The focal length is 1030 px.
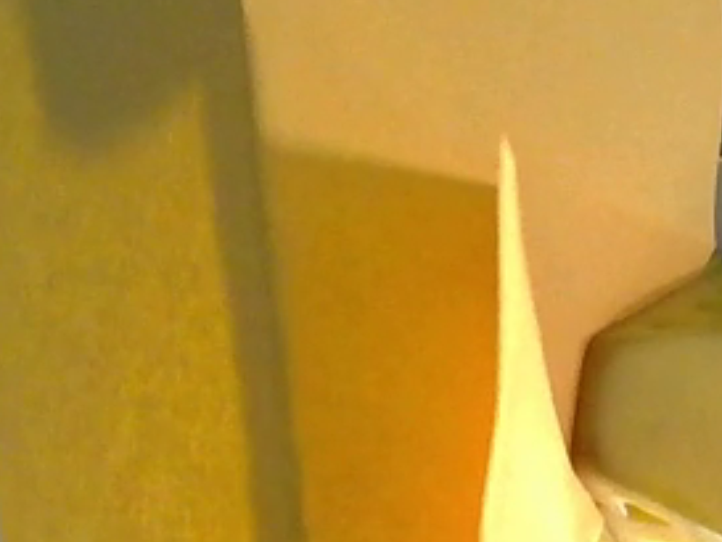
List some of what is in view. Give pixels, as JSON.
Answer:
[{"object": "paper", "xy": [265, 426]}]

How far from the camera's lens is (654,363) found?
0.112 meters

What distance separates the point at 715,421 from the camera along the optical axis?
0.368ft

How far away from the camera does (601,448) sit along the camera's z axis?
11.1cm

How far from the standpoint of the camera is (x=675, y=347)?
0.113 meters
